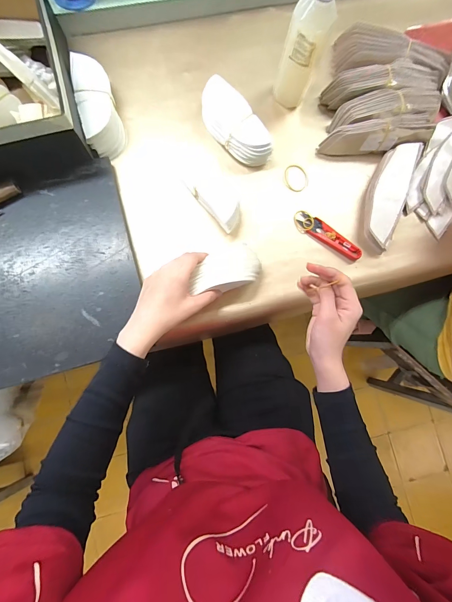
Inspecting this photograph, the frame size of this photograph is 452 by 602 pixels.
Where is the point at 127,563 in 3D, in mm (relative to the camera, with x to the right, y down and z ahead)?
(-84, 223, 243)

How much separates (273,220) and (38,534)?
47.2 centimetres

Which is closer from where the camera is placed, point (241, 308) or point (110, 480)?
point (241, 308)

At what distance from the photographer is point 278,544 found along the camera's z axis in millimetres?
258

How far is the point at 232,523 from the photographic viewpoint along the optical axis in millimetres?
304

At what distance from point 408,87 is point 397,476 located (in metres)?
1.280

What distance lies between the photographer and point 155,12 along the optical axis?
0.488 meters

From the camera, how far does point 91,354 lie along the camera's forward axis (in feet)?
1.327

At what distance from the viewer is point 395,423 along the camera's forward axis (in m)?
1.127

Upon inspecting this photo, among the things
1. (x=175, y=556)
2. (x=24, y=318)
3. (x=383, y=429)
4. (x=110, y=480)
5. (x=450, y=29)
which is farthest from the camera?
(x=383, y=429)

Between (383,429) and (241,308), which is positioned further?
(383,429)

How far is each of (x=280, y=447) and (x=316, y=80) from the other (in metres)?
0.620

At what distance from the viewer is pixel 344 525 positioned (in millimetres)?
273

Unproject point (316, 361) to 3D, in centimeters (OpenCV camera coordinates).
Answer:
(12.7, 8.5, 40.0)

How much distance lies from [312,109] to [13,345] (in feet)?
1.972

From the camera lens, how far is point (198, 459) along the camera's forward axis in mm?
449

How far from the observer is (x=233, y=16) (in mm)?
500

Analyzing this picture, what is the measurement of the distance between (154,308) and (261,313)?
176 millimetres

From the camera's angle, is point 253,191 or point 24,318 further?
point 253,191

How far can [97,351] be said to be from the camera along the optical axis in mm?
405

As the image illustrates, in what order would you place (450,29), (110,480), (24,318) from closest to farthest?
1. (24,318)
2. (450,29)
3. (110,480)

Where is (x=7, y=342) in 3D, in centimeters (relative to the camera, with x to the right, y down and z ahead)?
(-30.4, 5.8, 39.8)

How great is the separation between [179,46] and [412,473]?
1505mm
